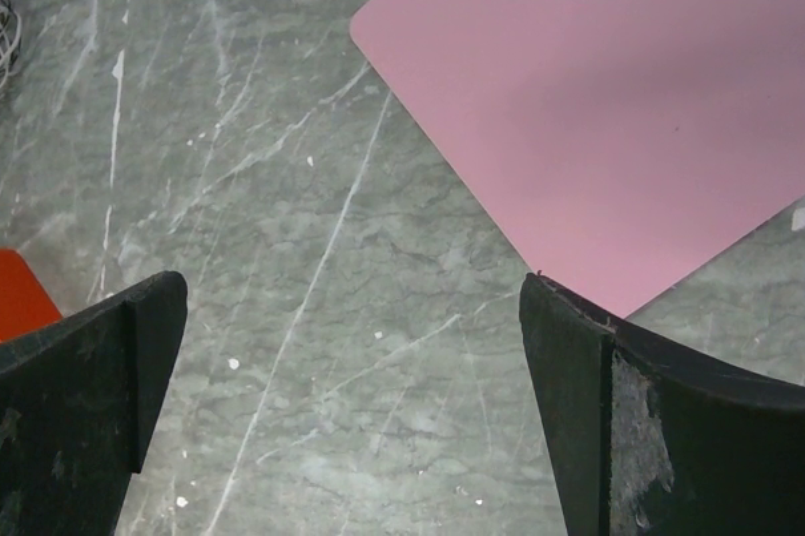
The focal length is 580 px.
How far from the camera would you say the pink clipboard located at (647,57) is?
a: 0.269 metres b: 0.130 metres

a: 0.269 metres

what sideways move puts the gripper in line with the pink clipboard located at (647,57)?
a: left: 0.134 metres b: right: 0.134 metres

b: right: 0.134 metres

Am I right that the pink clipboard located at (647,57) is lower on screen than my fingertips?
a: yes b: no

b: no

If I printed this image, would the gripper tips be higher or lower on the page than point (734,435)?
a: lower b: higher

b: higher

